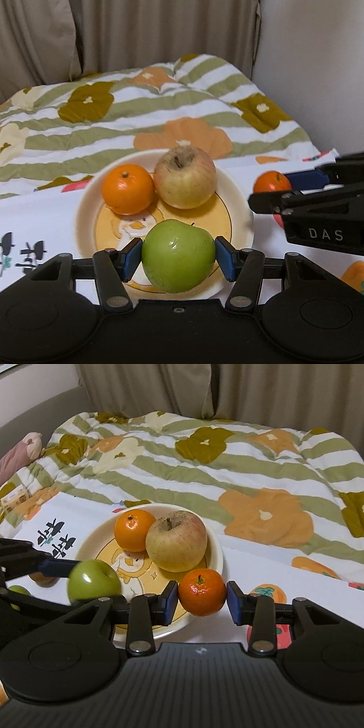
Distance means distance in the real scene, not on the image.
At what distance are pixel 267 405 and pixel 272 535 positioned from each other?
86.7 cm

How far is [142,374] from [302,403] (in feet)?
3.191

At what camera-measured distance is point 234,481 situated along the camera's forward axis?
64.8 cm

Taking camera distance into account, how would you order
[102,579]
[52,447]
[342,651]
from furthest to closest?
[52,447] → [102,579] → [342,651]

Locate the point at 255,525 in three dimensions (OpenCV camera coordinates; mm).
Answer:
(191, -53, 522)

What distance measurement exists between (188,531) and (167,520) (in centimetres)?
3.2

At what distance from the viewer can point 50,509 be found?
16.03 inches

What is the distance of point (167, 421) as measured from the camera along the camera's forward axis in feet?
3.407

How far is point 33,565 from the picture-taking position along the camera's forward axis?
0.150 m

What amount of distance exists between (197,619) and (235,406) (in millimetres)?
1182

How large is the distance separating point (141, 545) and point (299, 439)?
98.4 centimetres

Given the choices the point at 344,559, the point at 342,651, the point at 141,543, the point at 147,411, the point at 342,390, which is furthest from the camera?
the point at 147,411

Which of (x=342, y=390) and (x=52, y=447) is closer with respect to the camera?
(x=342, y=390)

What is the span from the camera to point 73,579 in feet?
0.489

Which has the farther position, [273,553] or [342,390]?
[342,390]

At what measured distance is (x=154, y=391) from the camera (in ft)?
3.443

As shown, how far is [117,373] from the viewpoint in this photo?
41.18 inches

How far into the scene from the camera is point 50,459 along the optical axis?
89.2 cm

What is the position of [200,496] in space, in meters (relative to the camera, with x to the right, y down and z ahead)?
(0.055, -0.150, 0.616)

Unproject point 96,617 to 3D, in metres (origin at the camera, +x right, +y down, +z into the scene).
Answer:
(-0.035, 0.029, 0.076)

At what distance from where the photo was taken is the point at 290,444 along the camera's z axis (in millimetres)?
779

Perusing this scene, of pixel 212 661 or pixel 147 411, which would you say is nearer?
pixel 212 661

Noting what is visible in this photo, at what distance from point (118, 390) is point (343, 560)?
165.4 centimetres
